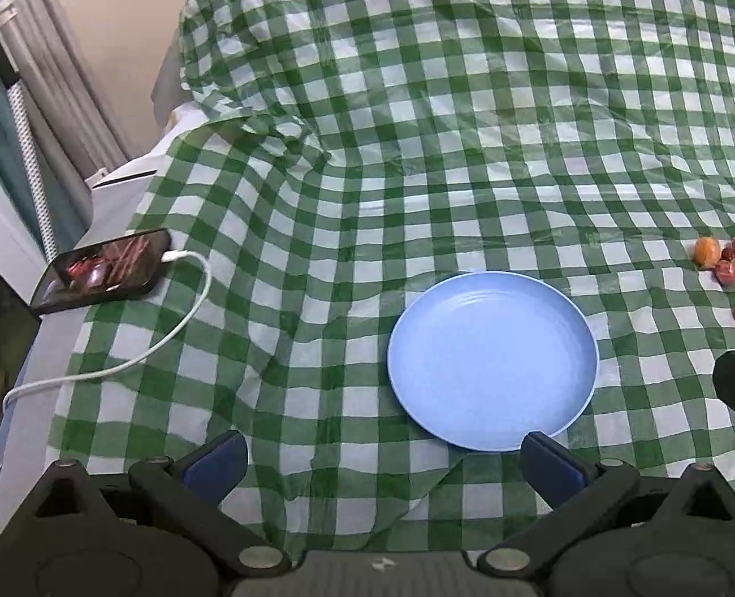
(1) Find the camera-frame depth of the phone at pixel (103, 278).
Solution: Approximately 33.1 centimeters.
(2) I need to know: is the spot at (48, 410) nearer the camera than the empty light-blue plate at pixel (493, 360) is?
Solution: yes
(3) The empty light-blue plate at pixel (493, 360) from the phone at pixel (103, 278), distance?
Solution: roughly 37.8 centimeters
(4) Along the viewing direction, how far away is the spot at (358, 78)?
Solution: Close to 56.9 centimeters.
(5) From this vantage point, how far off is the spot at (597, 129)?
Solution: I'd say 54.0 centimeters.
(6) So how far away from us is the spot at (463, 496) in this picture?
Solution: 31.5 centimeters or so.
